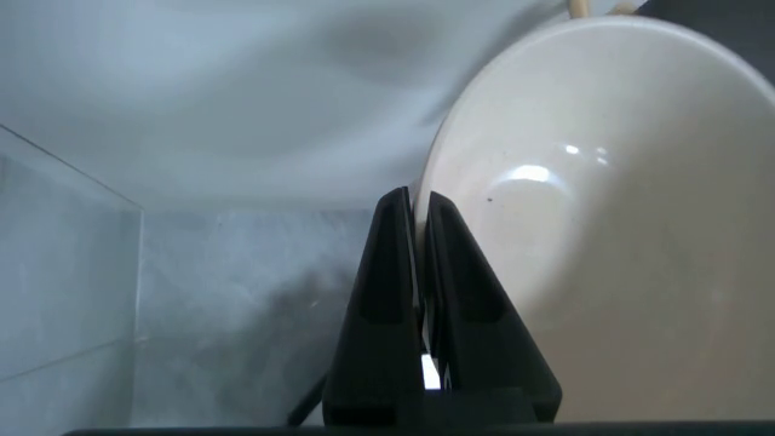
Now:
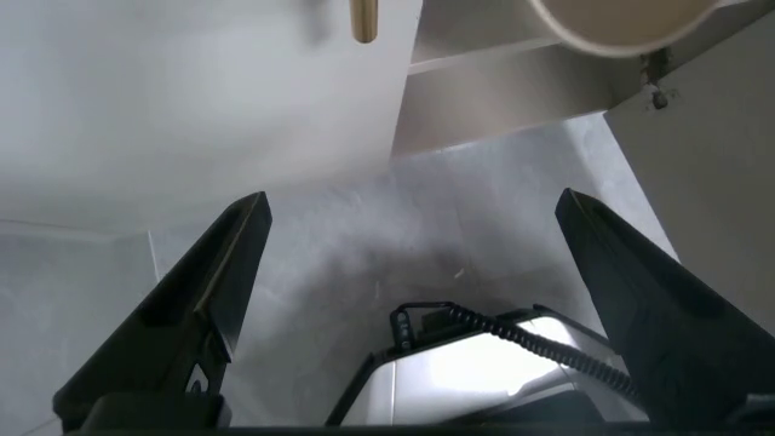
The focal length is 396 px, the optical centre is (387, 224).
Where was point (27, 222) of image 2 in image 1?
[93, 180]
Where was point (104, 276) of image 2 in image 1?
[108, 242]
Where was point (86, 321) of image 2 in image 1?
[90, 280]
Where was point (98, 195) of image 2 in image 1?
[174, 174]
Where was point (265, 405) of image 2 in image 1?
[215, 395]
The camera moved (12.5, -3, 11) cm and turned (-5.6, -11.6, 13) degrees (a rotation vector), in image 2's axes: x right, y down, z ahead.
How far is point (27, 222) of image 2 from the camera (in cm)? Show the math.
Same point in image 1: (93, 180)
Lens distortion: small
With the camera's turn undone = (93, 180) rotated by (5.6, 11.6, -13) degrees = (194, 200)
Parallax in x = 194 - 27 = 167 px
Pixels from centre = 194 - 387 = -193 px
Depth = (focal length × move right - pixels from centre × move ahead) / parallax = (396 × 12.5 - (-193) × 11) / 167 = (4950 - (-2123)) / 167 = 7073 / 167 = 42.4 cm
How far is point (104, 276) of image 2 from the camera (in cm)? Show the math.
Same point in image 1: (108, 242)
Lens distortion: small
With the camera's turn undone = (108, 242) rotated by (5.6, 11.6, -13) degrees = (220, 251)
Parallax in x = 220 - 104 = 116 px
Pixels from centre = 220 - 387 = -167 px
Depth = (focal length × move right - pixels from centre × move ahead) / parallax = (396 × 12.5 - (-167) × 11) / 116 = (4950 - (-1837)) / 116 = 6787 / 116 = 58.5 cm
